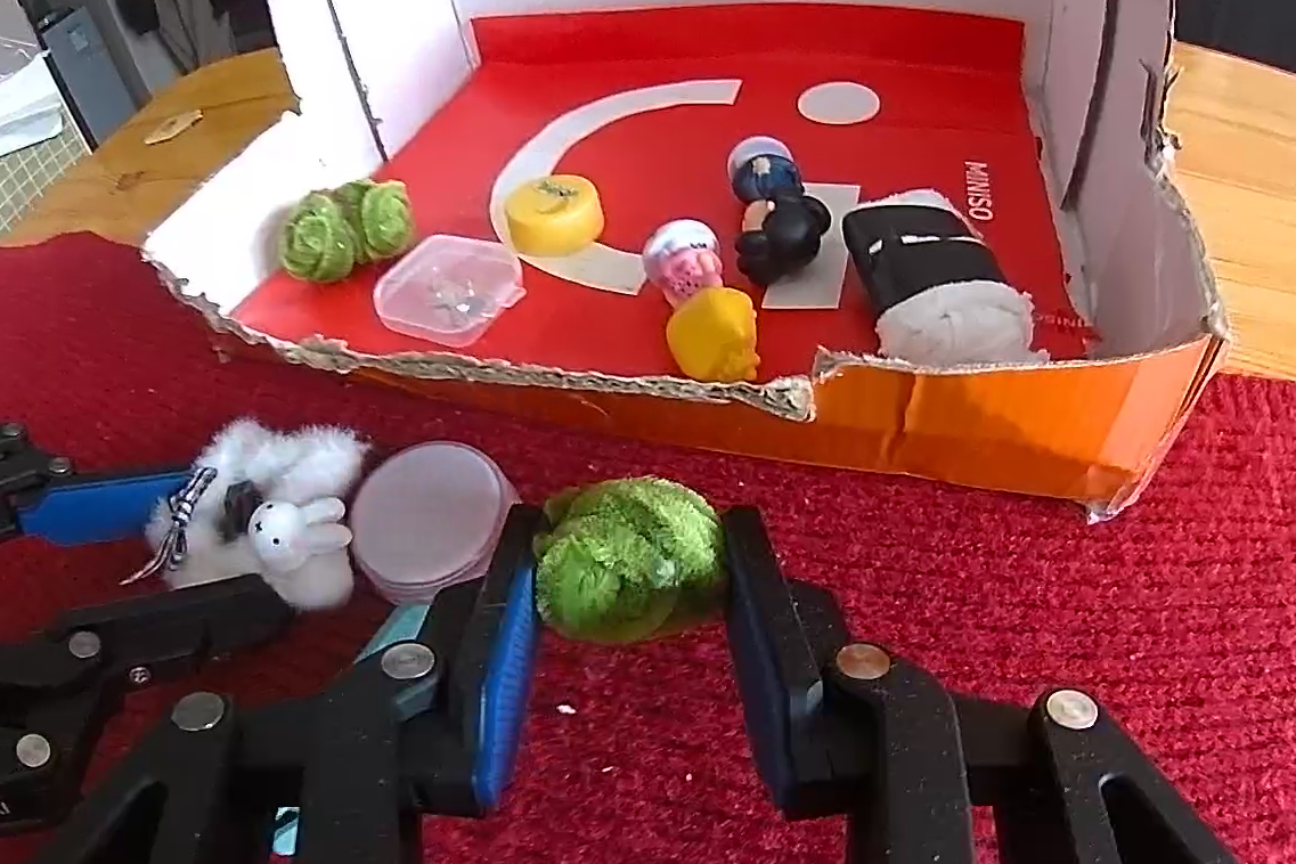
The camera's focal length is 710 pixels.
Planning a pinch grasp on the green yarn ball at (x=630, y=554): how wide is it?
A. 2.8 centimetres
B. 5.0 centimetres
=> A.
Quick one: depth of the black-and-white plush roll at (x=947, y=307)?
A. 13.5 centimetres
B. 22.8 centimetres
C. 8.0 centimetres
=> A.
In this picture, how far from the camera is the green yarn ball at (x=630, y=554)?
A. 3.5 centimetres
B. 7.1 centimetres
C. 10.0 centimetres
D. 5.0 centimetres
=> C.
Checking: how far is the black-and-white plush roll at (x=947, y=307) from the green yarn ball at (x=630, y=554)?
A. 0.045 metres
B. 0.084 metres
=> B.
